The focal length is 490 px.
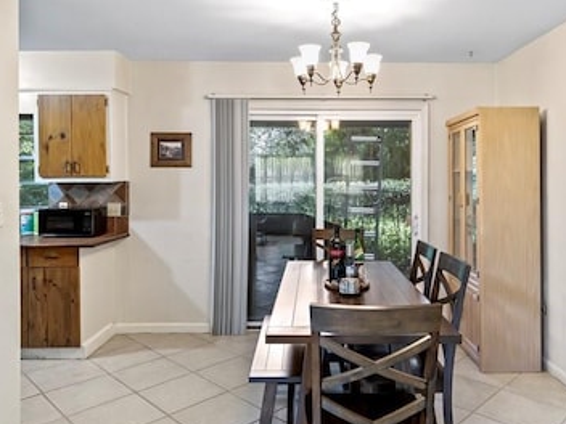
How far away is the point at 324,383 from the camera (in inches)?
71.3

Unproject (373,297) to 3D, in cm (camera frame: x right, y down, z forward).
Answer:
(48, 45, 260)

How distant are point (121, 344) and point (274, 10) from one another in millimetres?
3018

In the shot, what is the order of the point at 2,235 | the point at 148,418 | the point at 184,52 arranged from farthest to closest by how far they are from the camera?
the point at 184,52 > the point at 148,418 > the point at 2,235

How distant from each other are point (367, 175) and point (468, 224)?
1.09 metres

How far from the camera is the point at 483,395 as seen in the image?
317 centimetres

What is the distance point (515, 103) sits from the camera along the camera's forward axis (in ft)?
12.9

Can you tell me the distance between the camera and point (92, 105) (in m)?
4.18

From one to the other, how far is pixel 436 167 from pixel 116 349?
3.16 m

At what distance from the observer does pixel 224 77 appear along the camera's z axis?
4426 mm

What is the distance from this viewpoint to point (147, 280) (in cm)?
463

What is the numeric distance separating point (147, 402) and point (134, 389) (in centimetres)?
24

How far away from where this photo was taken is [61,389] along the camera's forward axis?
11.5 feet

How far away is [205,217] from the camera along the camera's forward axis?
14.9ft

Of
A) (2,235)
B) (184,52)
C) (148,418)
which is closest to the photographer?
(2,235)

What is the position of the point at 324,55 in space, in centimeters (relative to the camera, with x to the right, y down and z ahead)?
(36, -135, 412)

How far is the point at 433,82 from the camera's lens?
14.3 ft

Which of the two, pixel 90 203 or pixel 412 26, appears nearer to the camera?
pixel 412 26

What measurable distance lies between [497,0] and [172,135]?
2.91 m

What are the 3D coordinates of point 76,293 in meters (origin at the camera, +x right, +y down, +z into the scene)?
(-1.58, 0.61, 4.01)

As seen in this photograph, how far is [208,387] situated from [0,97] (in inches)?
85.3

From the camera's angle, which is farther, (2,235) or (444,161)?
(444,161)
